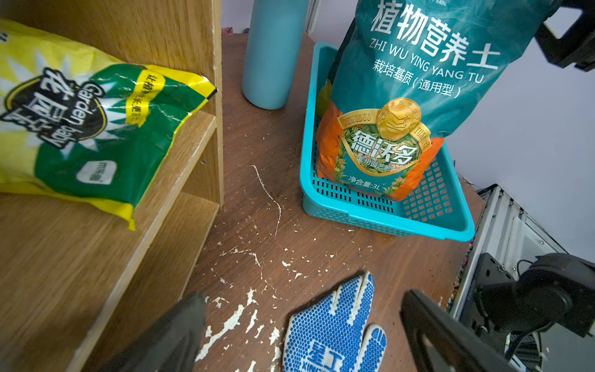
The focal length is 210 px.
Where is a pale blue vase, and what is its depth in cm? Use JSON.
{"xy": [277, 21], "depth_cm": 31.4}
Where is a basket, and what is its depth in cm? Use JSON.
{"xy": [432, 213], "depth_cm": 34.8}
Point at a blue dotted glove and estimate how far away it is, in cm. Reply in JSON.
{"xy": [325, 346], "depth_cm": 25.6}
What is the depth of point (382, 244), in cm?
36.3
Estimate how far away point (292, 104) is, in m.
0.467
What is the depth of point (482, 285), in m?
0.365
